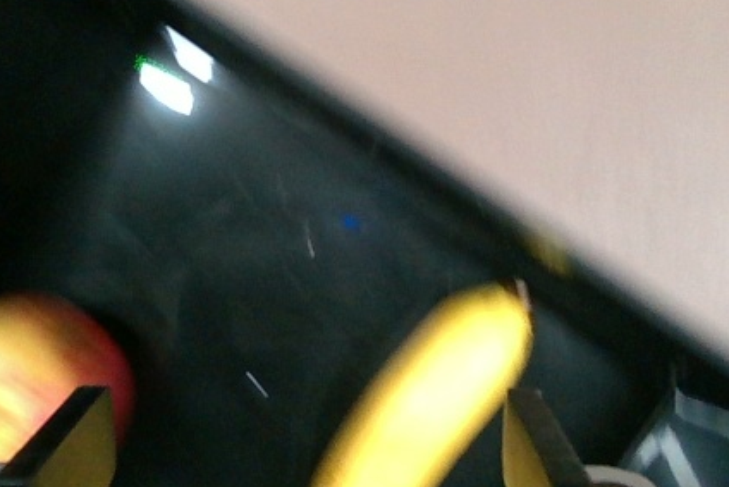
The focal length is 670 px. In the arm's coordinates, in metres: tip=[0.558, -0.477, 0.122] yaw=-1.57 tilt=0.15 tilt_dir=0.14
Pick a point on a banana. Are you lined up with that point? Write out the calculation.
Banana: pixel (439, 389)
Where the gripper would land: (334, 334)
Error right in the picture ≈ 0.039 m
Error up in the picture ≈ -0.007 m
Picture right, in the arm's axes = (cos(yaw), sin(yaw)) = (cos(-1.57), sin(-1.57)) = (0.001, -1.000)
Picture up, in the arm's axes = (-sin(yaw), cos(yaw)) = (1.000, 0.001)
Move = error right · picture right + error up · picture up = 0.039 · (0.001, -1.000) + (-0.007) · (1.000, 0.001) = (-0.007, -0.039) m
Target = tip + move = (0.558, -0.477) + (-0.007, -0.039) = (0.551, -0.516) m
Length of the move = √((-0.007)² + (-0.039)²) = 0.040 m
Lined up (within 0.02 m)? 0.040 ≥ 0.02, so no
